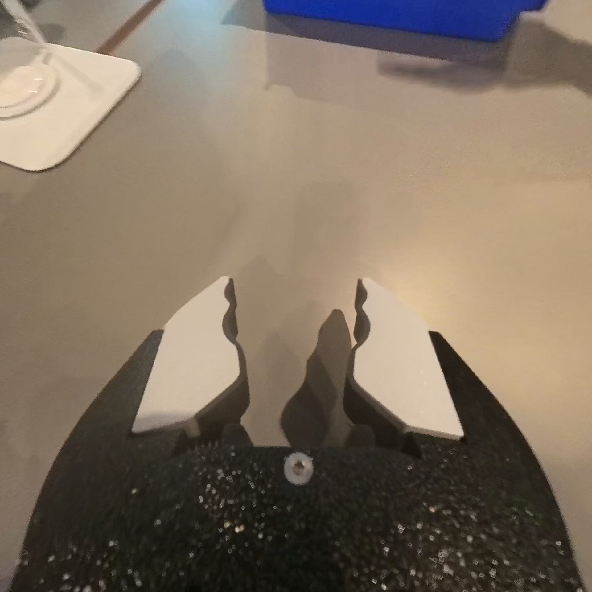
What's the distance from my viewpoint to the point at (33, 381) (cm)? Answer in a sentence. From the lens, the point at (33, 381) is about 16.9 centimeters away.
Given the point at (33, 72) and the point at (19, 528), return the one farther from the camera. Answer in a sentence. Given the point at (33, 72) and the point at (19, 528), the farther one from the lens is the point at (33, 72).
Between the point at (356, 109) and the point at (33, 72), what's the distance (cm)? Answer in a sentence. Measured in 3D, the distance from the point at (356, 109) to the point at (33, 72) is 35.4 centimeters.
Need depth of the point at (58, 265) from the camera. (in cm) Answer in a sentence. Seen from the camera, the point at (58, 265) lies at a depth of 20.0 centimeters.
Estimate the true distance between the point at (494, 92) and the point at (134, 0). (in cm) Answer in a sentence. The distance from the point at (494, 92) to the point at (134, 0) is 46.3 centimeters.
